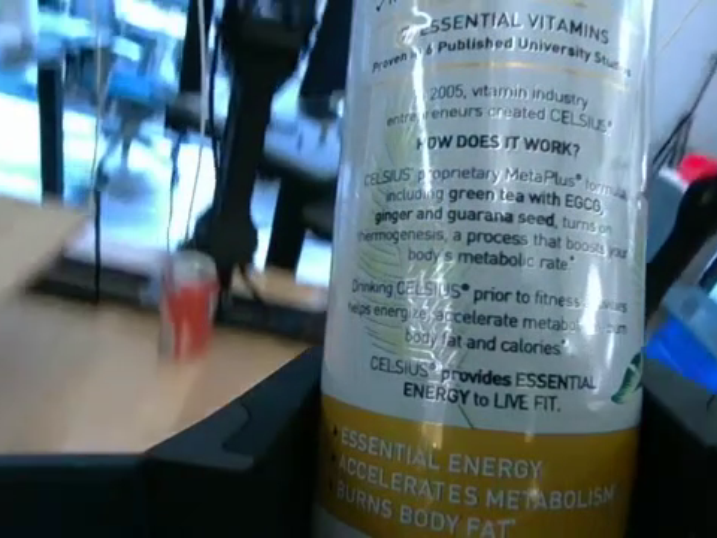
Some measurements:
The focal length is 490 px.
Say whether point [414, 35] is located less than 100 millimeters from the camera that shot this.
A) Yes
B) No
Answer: A) Yes
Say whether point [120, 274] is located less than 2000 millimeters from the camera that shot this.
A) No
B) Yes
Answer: B) Yes
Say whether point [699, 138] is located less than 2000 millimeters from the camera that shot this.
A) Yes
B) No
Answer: B) No
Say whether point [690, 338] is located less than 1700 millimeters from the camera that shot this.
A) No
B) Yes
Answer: A) No
